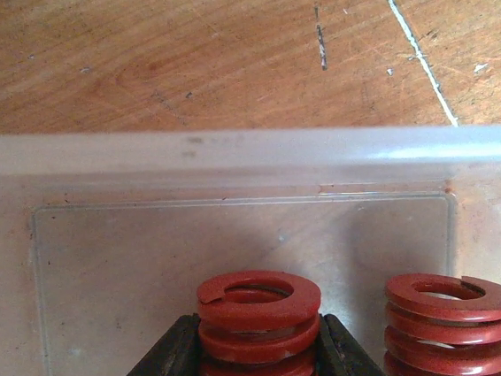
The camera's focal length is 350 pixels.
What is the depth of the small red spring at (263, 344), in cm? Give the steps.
Actual size ≈ 2.5 cm
Opposite edges: (202, 344), (313, 344)
Size in the image = 313 - 202 = 111 px
Distance from the camera = focal length * actual size / size in the image = 350 * 2.5 / 111 = 7.9 cm
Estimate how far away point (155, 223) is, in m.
0.099
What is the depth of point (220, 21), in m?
0.095
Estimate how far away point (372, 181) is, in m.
0.102
